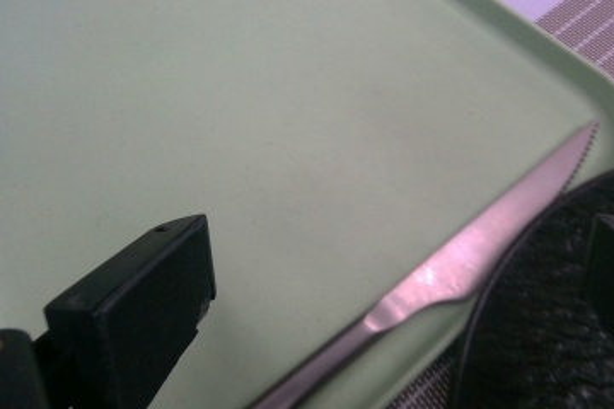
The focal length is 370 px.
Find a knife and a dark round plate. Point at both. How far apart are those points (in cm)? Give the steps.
Knife: at (452, 275), depth ≈ 14.0 cm
Dark round plate: at (543, 360), depth ≈ 11.7 cm
Gap across the image ≈ 3.3 cm
Depth gap = 14.0 - 11.7 = 2.3 cm
Distance = sqrt(gap across the image^2 + depth gap^2) = sqrt(3.3^2 + 2.3^2) = 4.0 cm
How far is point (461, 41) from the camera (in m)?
0.185
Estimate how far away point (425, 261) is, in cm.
14.4
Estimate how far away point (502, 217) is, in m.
0.148
